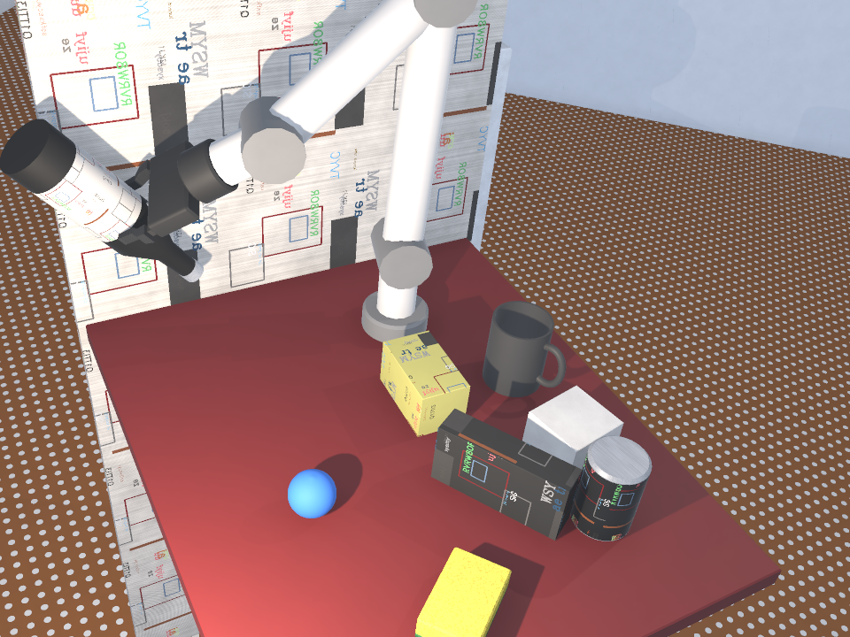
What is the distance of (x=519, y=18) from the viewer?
3839mm

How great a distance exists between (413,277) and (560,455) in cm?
32.1

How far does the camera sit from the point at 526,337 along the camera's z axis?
4.232ft

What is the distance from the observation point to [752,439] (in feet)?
8.13

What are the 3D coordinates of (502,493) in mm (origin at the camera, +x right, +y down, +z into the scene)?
(92, 207, 1077)

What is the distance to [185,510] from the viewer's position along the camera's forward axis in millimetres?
1056

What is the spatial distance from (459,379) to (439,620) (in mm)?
333

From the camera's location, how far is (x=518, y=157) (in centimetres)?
359.1

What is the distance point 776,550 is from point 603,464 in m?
1.39

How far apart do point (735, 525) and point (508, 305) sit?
0.41 m

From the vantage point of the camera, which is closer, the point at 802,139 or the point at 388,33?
the point at 388,33

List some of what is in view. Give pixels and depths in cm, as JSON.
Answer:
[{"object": "box", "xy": [422, 381], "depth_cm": 116.4}, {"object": "sponge", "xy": [464, 597], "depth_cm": 96.3}]

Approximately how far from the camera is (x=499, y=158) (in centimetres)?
357.2

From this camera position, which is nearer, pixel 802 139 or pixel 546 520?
pixel 546 520

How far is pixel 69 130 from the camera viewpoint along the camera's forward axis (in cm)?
111.1

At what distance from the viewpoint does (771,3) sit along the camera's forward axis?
3569mm

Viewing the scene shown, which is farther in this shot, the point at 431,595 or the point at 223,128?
the point at 223,128

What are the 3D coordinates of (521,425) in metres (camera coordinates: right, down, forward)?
(0.130, 0.143, 1.217)
